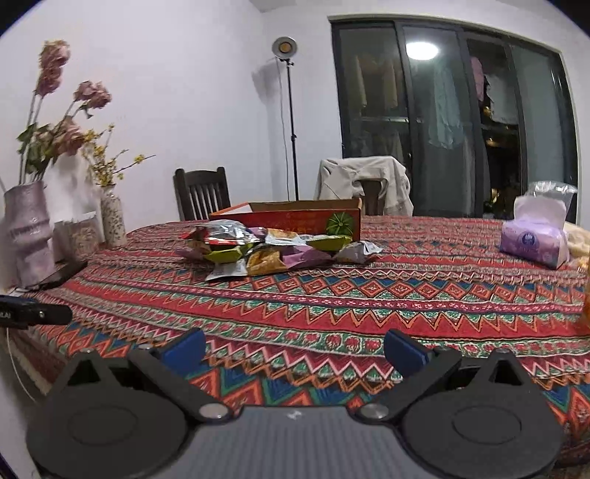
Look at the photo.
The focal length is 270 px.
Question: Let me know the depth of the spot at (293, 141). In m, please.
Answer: Approximately 1.820 m.

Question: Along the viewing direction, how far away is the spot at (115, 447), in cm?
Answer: Roughly 3.6 cm.

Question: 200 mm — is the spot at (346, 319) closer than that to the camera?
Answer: No.

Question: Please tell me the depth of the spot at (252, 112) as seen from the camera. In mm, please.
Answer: Its depth is about 1755 mm.

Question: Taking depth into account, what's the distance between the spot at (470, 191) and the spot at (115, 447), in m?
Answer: It's about 2.542 m.

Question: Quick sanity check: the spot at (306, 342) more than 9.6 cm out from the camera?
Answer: Yes.

